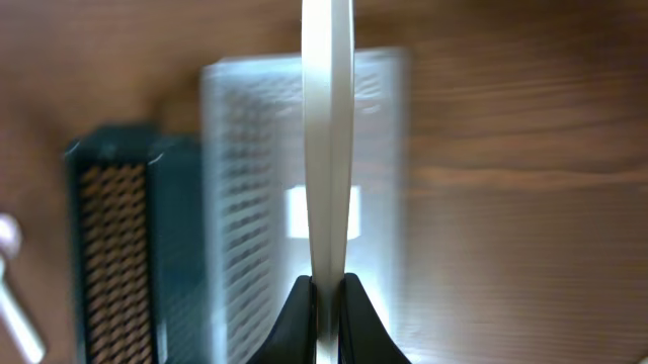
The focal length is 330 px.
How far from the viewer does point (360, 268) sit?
11.68 inches

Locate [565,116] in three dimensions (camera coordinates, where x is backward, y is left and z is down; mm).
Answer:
(-252, -189, -49)

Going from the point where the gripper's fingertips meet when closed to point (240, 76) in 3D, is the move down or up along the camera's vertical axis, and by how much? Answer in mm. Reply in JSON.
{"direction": "up", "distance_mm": 107}

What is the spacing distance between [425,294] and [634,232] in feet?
0.535

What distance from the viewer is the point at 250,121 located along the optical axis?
268mm

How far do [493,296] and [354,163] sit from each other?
16.2 cm

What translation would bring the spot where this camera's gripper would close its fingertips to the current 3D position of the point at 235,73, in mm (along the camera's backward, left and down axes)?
(-124, 57, -106)

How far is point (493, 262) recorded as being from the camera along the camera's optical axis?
0.272m

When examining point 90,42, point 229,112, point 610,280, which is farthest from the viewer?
point 90,42

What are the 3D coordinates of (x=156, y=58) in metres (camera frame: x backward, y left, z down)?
(-0.329, 0.166, -0.124)

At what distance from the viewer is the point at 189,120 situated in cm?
32.5

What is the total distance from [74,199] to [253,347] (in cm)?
18.7

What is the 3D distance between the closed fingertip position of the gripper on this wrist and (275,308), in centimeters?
23.9

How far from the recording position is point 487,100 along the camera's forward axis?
0.865 ft

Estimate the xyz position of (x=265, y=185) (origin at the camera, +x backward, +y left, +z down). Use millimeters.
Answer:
(-299, 50, 5)

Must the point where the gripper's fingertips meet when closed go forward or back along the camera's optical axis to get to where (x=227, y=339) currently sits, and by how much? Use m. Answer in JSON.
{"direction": "forward", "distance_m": 0.142}

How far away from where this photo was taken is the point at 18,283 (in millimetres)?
395

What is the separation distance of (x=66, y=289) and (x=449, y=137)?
1.467 ft

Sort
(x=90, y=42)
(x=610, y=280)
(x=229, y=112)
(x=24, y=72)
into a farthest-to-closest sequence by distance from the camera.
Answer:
(x=24, y=72) → (x=90, y=42) → (x=610, y=280) → (x=229, y=112)

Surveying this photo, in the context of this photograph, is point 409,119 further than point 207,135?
No

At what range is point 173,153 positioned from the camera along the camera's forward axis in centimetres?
32.2

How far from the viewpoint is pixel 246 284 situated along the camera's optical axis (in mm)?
266

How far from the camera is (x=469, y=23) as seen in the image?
10.34 inches

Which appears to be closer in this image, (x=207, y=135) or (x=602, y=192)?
(x=602, y=192)

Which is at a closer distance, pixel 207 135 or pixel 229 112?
pixel 229 112

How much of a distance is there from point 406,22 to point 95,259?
0.325 meters

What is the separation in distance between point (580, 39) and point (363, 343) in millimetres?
299
